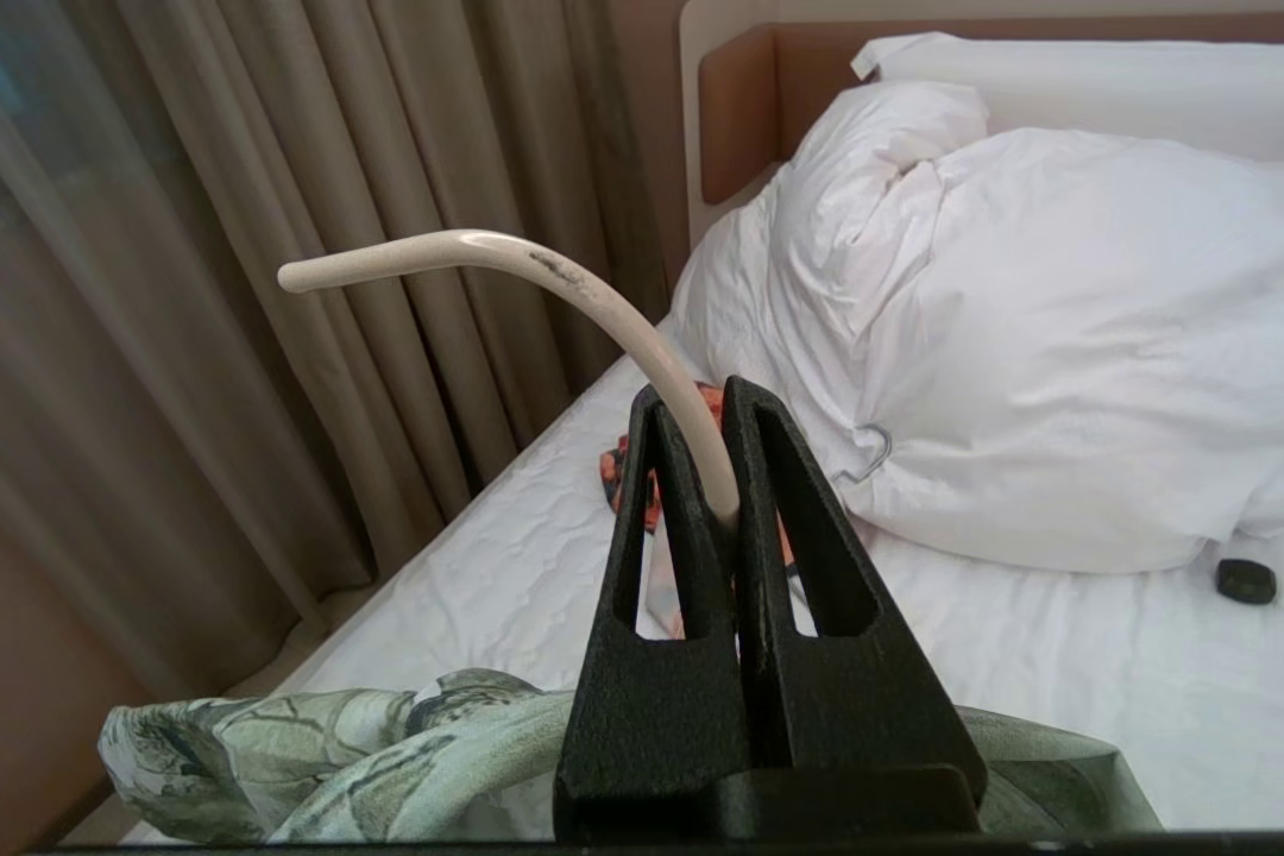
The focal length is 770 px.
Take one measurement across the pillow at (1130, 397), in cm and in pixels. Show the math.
Real size: about 55.2 cm
Edges: (1116, 570), (1152, 140)
Apparent size = sqrt((1152 - 1116)^2 + (570 - 140)^2) = 432 px
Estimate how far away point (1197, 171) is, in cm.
93.5
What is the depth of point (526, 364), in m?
2.03
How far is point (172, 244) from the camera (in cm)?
145.8
